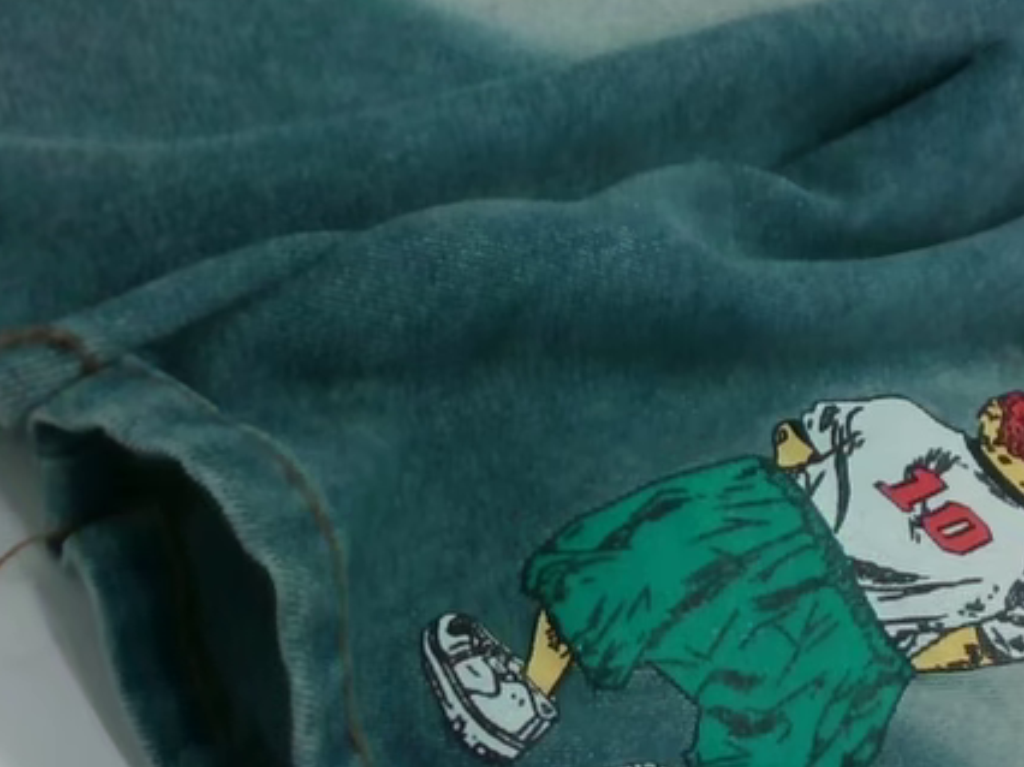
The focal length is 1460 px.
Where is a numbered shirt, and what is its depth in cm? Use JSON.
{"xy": [945, 551], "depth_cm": 26.5}
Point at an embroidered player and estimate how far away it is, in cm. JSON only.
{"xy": [844, 563], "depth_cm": 25.3}
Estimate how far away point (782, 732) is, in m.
0.233
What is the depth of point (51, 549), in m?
0.204
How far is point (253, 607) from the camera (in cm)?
20.3
